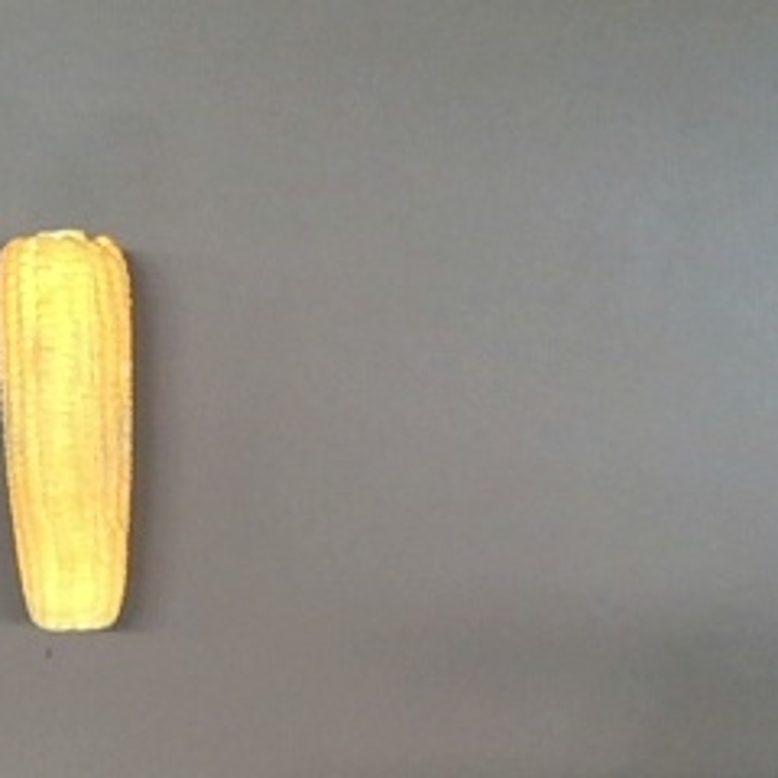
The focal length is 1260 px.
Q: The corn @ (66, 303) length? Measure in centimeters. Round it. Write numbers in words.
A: Fifteen centimetres
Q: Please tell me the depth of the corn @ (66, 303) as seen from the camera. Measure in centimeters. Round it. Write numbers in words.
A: Forty-six centimetres
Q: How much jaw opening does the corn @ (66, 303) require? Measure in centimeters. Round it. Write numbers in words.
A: Five centimetres
